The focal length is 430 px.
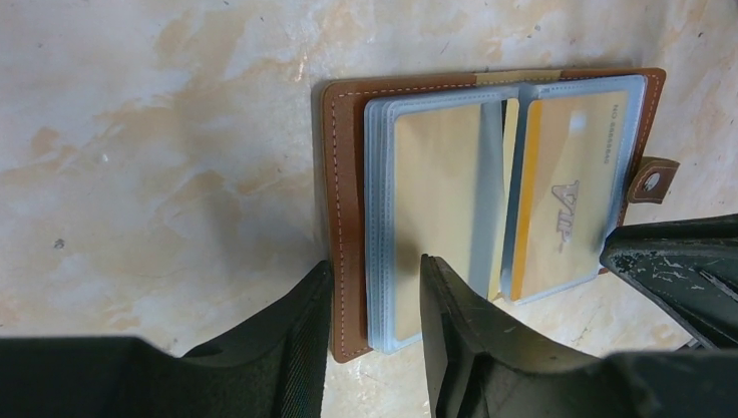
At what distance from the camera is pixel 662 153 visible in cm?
23.8

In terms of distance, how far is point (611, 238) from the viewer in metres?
0.20

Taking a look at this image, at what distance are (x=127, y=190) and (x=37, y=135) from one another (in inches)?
0.88

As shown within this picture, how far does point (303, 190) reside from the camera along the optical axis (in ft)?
0.46

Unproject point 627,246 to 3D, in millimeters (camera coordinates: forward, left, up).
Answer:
(186, -114, -16)

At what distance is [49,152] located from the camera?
103mm

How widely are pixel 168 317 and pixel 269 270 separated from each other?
0.03 m

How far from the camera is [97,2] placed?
0.321ft

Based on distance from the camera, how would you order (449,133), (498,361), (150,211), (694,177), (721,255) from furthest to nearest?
(694,177), (721,255), (449,133), (150,211), (498,361)

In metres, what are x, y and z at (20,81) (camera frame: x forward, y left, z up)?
(0.096, 0.076, 0.028)

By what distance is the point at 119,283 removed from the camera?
12.1 centimetres

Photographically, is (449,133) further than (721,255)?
No

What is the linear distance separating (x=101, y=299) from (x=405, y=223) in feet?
0.30

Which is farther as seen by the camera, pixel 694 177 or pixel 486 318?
pixel 694 177

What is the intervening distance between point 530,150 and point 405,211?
0.06 meters

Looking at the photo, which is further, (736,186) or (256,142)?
(736,186)

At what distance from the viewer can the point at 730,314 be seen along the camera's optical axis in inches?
6.63

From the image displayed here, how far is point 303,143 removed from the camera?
13.3 centimetres

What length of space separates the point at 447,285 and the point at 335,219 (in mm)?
46

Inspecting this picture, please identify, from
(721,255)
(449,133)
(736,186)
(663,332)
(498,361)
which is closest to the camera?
(498,361)

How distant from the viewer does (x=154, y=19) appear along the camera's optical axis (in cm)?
10.4

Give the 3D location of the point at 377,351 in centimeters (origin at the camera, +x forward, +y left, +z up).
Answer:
(18.1, -0.4, -6.0)

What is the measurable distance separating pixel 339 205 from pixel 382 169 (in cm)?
1.8
